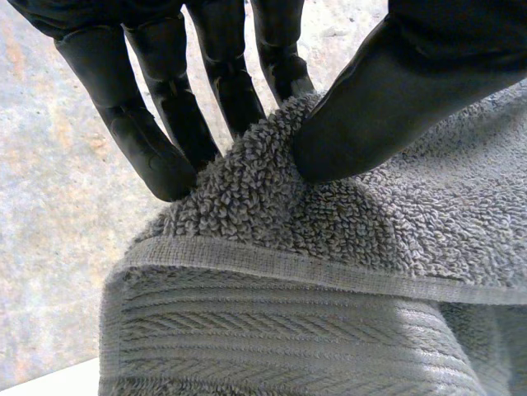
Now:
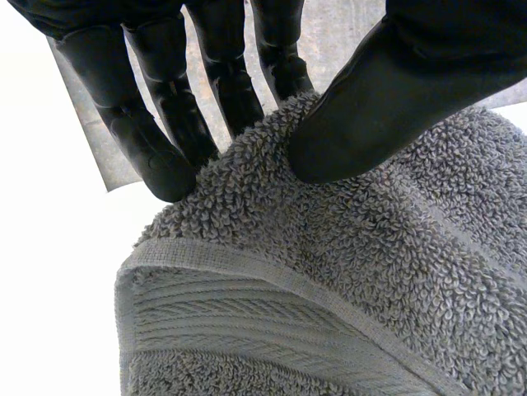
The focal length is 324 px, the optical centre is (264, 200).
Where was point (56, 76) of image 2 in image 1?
out of view
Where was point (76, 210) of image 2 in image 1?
out of view
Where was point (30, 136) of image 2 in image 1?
out of view
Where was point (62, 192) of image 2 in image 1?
out of view
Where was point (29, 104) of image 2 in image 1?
out of view
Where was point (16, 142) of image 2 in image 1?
out of view
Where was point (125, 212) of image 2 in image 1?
out of view
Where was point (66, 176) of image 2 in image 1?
out of view
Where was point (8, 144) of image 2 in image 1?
out of view
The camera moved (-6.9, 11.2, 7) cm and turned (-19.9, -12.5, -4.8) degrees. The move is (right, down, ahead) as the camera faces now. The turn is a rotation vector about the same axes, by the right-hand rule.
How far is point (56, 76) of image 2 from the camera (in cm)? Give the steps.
Match in image 1: out of view, so can't triangulate
Depth ≈ 57.8 cm
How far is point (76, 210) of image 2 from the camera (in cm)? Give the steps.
Match in image 1: out of view, so can't triangulate
Depth ≈ 54.7 cm
